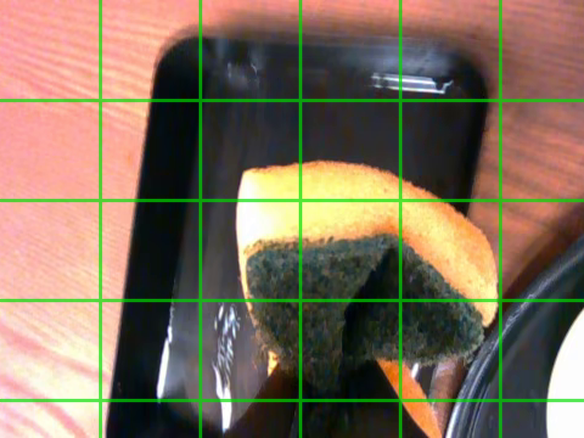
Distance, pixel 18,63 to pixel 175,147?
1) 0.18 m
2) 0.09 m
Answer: 1
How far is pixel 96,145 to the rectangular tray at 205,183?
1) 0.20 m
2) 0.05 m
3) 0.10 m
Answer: 3
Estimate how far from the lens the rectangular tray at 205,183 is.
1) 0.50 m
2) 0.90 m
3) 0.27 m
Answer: 3
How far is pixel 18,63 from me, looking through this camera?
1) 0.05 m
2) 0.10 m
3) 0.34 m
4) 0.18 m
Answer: 3
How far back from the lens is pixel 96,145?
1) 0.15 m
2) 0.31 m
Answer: 2
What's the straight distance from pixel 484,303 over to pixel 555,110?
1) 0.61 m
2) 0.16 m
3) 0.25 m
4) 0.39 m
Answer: 2
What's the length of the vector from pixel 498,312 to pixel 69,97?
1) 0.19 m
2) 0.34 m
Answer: 2
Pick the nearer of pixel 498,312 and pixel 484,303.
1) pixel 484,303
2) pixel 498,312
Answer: 1
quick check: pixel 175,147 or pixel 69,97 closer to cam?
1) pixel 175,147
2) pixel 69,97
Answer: 1
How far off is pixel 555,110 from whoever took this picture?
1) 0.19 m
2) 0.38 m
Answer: 1
